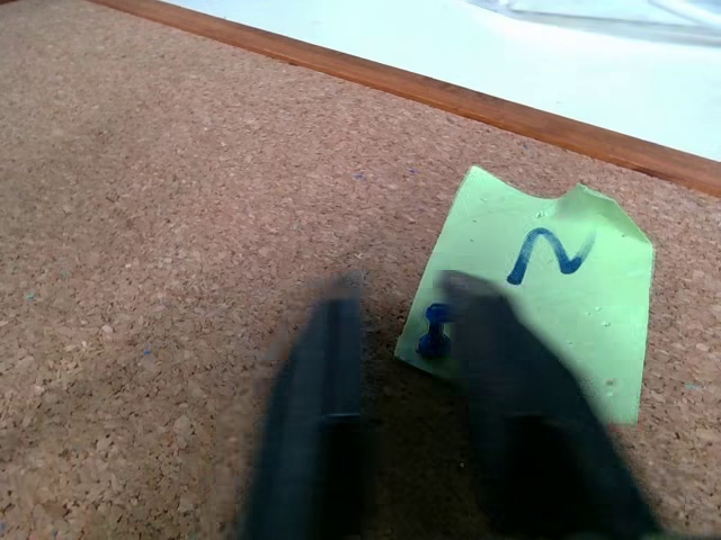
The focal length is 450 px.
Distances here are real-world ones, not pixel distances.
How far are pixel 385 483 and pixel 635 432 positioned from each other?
5.4 cm

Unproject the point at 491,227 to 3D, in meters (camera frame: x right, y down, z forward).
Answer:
(0.040, -0.012, 0.131)

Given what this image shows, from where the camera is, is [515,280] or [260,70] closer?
[515,280]

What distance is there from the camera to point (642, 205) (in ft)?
0.466

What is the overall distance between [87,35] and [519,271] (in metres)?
0.233

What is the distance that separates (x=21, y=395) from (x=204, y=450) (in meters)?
0.043

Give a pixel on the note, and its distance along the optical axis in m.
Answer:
(563, 304), 0.113 m

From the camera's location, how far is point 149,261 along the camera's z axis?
0.391ft

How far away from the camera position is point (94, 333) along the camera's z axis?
4.10 inches

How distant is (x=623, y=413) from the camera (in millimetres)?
95

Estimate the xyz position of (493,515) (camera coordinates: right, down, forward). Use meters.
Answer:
(0.020, 0.036, 0.063)

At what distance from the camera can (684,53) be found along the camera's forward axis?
0.238 meters

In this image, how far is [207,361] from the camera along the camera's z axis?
0.329 feet

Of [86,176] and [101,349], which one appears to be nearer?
[101,349]

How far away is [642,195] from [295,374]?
0.435 ft

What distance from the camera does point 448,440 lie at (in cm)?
9.1

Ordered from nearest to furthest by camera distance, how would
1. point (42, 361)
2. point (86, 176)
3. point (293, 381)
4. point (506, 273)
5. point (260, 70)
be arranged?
point (293, 381) < point (42, 361) < point (506, 273) < point (86, 176) < point (260, 70)

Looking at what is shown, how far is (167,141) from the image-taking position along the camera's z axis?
0.157 m
